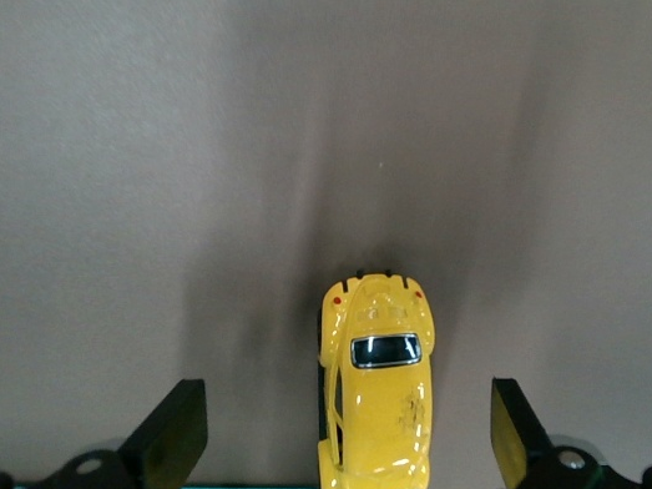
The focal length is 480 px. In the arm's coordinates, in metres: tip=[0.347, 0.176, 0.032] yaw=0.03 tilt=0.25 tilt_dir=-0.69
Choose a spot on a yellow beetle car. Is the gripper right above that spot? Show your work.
Yellow beetle car: at (377, 401)
Where the gripper would land: (348, 381)
Error right in the picture ≈ 0.009 m
Error up in the picture ≈ -0.007 m
Picture right, in the arm's axes = (cos(yaw), sin(yaw)) = (cos(0.03), sin(0.03)) = (1.000, 0.030)
Picture up, in the arm's axes = (-sin(yaw), cos(yaw)) = (-0.030, 1.000)
Move = error right × picture right + error up × picture up = 0.009 × (1.000, 0.030) + (-0.007) × (-0.030, 1.000) = (0.009, -0.007) m
Target = tip + move = (0.347, 0.176) + (0.009, -0.007) = (0.356, 0.169) m
Distance to move = √(0.009² + (-0.007)²) = 0.011 m
Lined up (within 0.02 m)? 0.011 < 0.02, so yes
